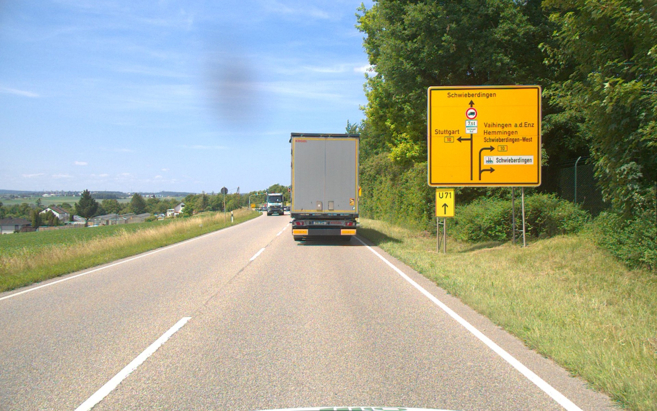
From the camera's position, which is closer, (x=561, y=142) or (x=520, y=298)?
(x=520, y=298)

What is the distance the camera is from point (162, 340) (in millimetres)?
6148

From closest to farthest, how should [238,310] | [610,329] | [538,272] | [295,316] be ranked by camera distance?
[610,329] < [295,316] < [238,310] < [538,272]

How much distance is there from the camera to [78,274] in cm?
1330

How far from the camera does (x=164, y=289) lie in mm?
10255

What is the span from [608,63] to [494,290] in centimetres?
531

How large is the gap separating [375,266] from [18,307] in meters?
7.87

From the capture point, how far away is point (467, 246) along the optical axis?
63.4 ft

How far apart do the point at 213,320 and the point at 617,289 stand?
7010 millimetres

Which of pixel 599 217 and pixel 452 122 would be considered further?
pixel 452 122

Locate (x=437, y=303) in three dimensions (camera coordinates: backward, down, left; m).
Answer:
(-8.58, 1.50, -1.61)

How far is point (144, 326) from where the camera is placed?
6947mm

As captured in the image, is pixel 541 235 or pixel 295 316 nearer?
pixel 295 316

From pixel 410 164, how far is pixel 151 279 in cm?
2672

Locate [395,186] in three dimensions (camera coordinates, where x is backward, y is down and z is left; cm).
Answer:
(-3856, -103, -426)

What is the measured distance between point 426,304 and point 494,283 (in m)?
2.32

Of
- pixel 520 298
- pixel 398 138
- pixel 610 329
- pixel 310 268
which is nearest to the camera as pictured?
pixel 610 329

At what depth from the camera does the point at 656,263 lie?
1084cm

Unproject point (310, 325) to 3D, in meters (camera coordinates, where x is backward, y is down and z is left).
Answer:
(-7.01, 1.49, 0.29)

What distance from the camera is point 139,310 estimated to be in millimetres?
8259

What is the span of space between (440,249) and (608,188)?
6435mm

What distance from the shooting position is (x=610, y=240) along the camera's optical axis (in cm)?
1249

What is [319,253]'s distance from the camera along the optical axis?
56.2 ft
